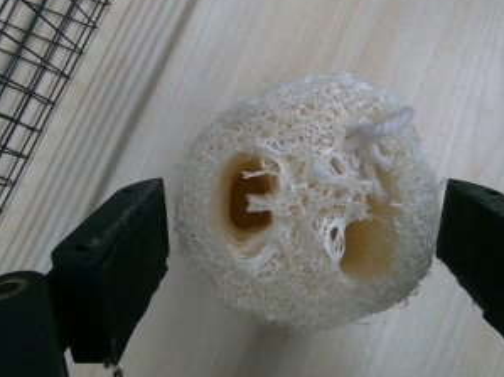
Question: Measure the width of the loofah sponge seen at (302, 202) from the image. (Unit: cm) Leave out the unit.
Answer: 6.0

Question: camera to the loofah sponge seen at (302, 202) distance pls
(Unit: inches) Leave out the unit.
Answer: 3.3

